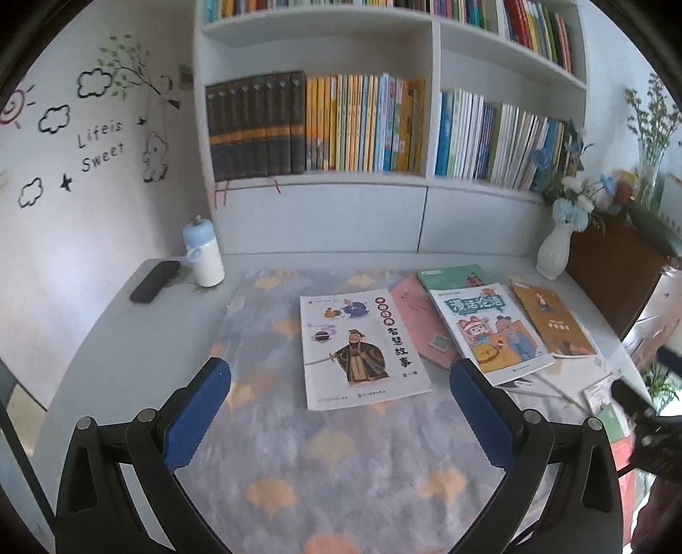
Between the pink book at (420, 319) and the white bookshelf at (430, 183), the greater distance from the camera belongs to the white bookshelf.
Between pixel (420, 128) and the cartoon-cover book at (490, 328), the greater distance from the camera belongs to pixel (420, 128).
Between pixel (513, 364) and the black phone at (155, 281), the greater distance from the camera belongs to the black phone at (155, 281).
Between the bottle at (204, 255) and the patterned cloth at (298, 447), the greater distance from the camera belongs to the bottle.
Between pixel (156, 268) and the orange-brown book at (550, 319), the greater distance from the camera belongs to pixel (156, 268).
